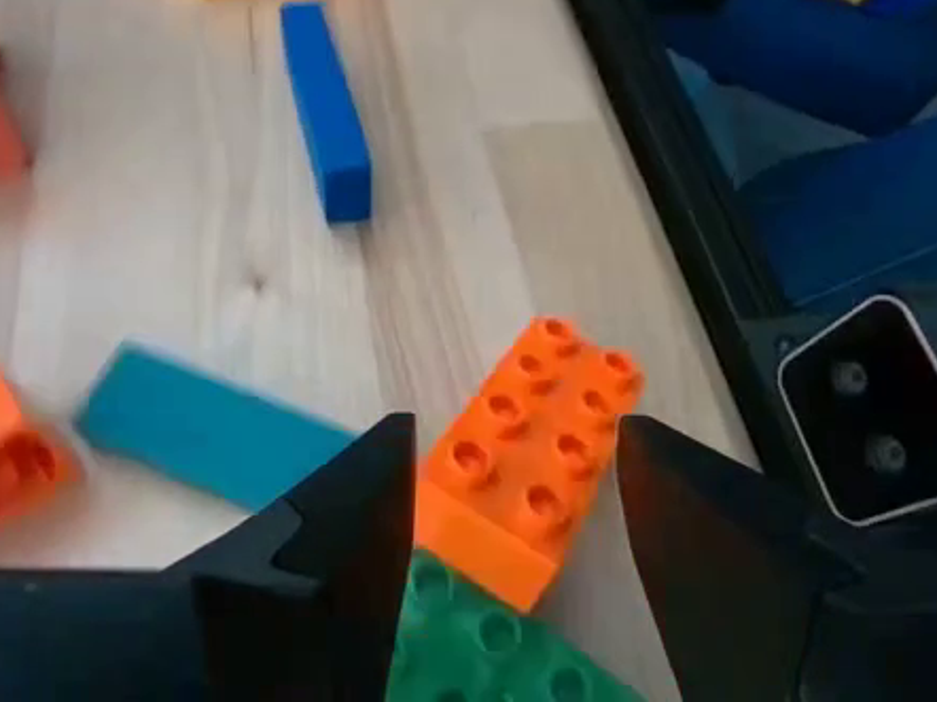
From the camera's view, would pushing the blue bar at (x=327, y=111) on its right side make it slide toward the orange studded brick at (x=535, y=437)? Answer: No.
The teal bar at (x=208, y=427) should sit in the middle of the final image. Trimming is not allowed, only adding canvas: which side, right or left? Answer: Left.
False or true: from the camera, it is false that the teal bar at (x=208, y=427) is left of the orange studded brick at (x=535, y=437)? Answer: False.
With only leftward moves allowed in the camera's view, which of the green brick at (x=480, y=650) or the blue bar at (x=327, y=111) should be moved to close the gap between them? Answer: The green brick.
